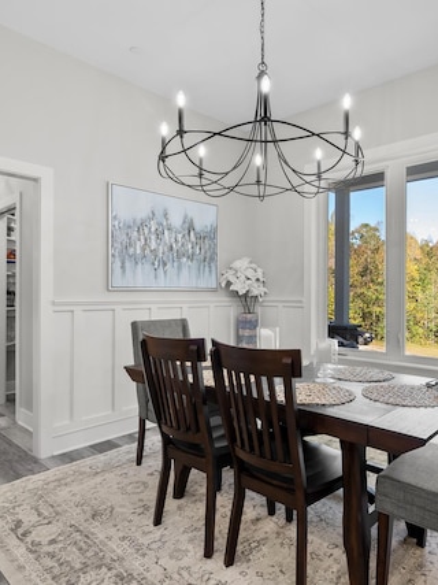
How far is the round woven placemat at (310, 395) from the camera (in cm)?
192.9
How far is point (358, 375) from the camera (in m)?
2.414
